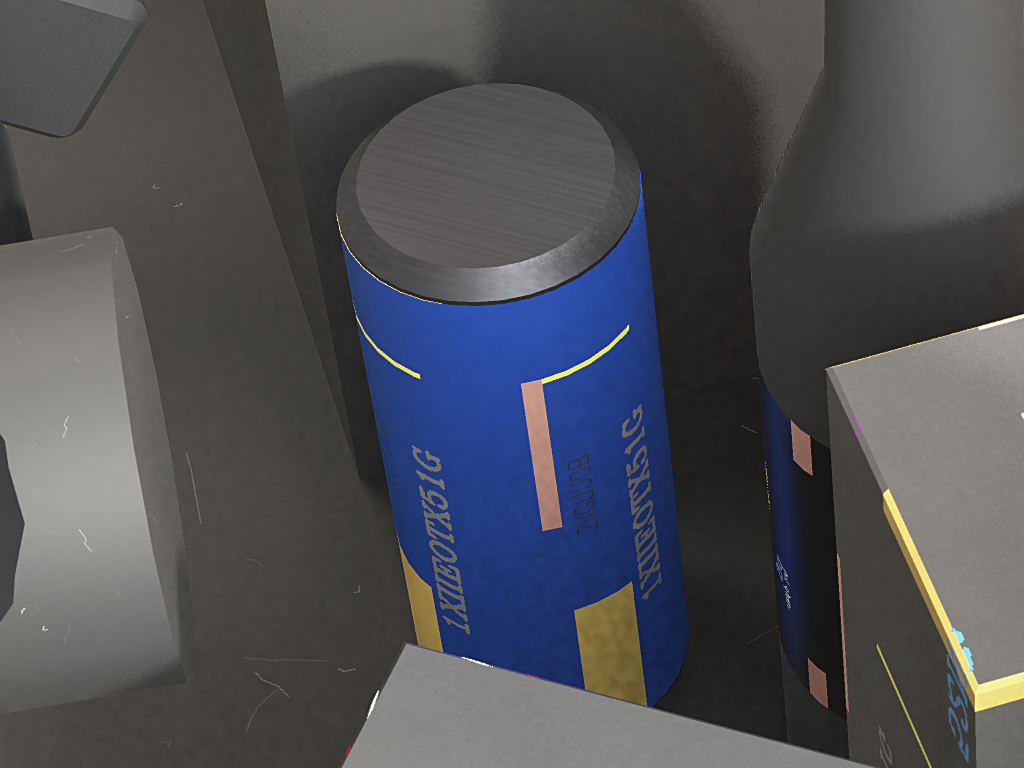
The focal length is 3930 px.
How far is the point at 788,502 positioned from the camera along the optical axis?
0.676 meters

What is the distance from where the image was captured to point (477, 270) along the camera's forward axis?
66.2cm

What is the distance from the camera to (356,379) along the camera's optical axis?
2.590ft

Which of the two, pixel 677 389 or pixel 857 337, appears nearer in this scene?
pixel 857 337

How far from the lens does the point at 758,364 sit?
2.188 ft

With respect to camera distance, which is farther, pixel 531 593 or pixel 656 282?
pixel 656 282

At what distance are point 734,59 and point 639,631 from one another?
4.39 inches

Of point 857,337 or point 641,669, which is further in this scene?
point 641,669

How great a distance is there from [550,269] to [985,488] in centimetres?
14.4

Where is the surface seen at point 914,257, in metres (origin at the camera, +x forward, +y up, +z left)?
(0.620, 0.020, -0.064)

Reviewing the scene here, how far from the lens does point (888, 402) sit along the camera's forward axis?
1.793ft

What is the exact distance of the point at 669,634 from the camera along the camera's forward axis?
751mm

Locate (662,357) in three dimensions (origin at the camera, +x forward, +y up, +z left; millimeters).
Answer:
(809, 5, -31)

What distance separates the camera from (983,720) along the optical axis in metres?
0.517

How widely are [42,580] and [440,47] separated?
22.5cm

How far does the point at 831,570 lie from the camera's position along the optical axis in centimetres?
67.7

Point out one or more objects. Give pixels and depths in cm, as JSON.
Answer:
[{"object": "can", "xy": [520, 385], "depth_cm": 67.8}]

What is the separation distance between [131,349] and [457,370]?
0.131m
